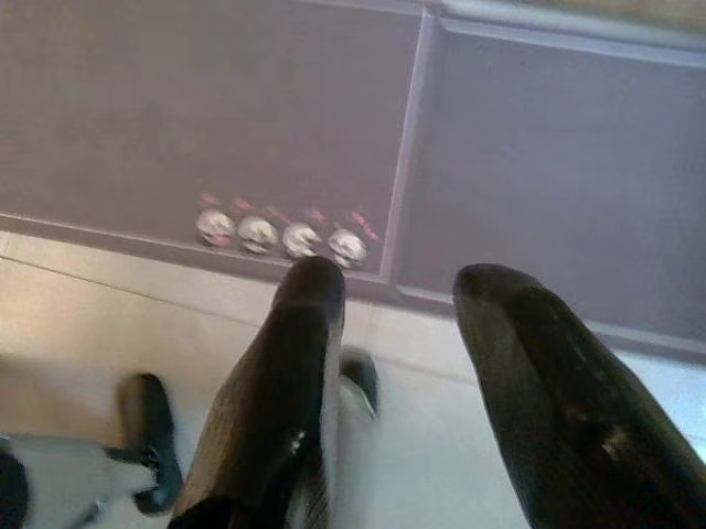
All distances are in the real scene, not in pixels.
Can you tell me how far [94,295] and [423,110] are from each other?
551mm

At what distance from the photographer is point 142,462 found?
1.817 feet

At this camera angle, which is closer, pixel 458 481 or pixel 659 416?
pixel 659 416

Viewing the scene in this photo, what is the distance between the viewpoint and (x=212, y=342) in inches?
24.39

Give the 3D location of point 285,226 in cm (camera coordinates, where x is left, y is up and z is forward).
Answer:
(9.5, 4.8, 62.8)

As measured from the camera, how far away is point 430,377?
594mm

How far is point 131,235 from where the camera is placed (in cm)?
65.1

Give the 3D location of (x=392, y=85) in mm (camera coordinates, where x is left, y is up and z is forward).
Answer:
(-59, 259, 653)

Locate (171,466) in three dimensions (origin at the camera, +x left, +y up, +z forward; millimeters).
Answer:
(241, -275, 589)

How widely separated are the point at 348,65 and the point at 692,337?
607 millimetres

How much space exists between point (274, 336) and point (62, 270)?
0.73m

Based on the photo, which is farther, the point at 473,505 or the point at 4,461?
the point at 473,505

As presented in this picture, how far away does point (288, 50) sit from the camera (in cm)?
67.5

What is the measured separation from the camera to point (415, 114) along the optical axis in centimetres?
64.4

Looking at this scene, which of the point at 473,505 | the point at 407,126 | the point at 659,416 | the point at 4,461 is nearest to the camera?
the point at 659,416

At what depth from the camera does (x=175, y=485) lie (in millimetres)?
590

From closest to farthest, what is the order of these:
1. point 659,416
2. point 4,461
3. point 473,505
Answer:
point 659,416
point 4,461
point 473,505

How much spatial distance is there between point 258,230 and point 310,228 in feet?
0.24

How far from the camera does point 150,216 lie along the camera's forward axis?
652mm

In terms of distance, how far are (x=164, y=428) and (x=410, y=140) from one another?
524mm

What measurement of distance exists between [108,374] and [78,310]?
10.5cm

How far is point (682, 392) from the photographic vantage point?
572 millimetres

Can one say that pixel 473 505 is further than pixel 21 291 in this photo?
No
